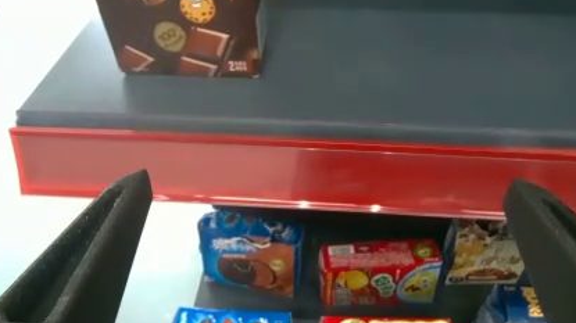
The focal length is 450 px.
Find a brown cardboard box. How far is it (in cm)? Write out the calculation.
Position in the image: (178, 4)
Opposite edges: (103, 19), (257, 19)
Apparent size = 257 - 103 = 154 px
True size: about 8.8 cm
Depth = focal length * true size / apparent size = 450 * 8.8 / 154 = 25.7 cm
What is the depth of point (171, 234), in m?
1.34
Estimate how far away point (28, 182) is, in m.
0.27
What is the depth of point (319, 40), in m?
0.30
